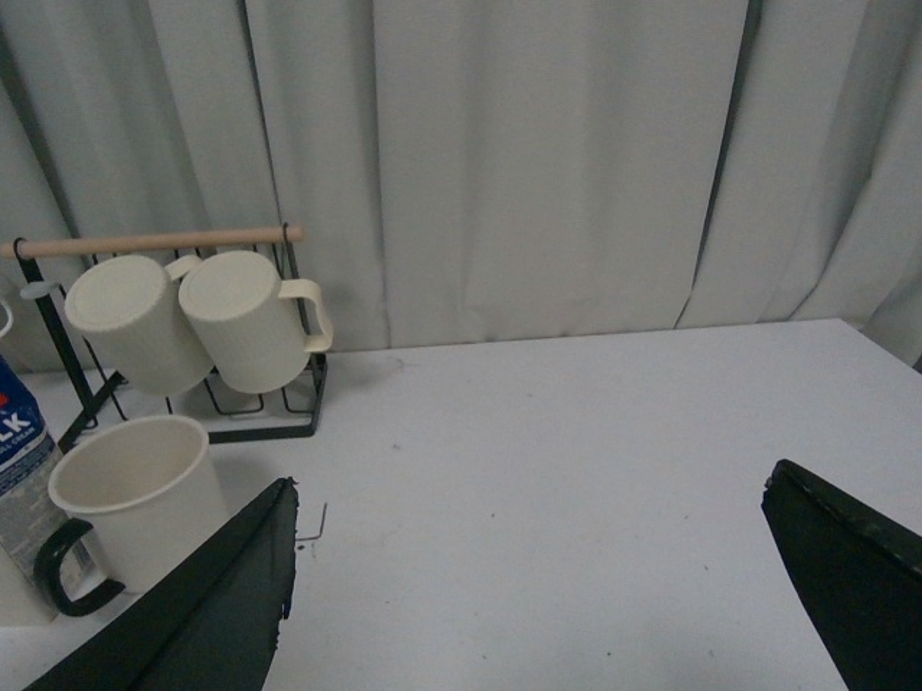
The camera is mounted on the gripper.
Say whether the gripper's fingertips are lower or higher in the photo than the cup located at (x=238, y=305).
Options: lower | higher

lower

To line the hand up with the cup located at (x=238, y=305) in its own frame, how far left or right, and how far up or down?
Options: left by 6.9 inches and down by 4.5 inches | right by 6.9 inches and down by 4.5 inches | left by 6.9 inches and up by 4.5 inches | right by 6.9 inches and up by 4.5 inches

left by 6.9 inches and down by 4.5 inches

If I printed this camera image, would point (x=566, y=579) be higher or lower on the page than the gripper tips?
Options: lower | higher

lower

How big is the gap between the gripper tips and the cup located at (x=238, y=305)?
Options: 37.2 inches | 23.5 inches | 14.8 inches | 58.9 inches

14.8 inches

